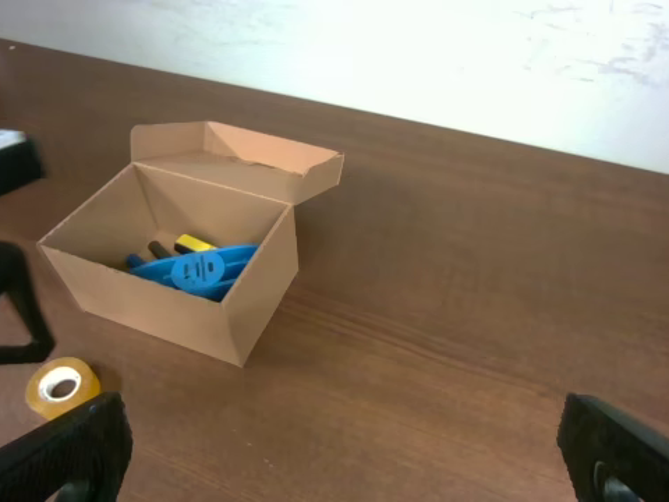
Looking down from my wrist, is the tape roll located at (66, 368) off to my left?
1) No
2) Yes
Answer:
2
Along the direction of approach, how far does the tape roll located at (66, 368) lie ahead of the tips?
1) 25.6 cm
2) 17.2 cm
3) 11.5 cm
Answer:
1
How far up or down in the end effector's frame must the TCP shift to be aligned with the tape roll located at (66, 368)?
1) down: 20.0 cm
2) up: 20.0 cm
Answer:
1
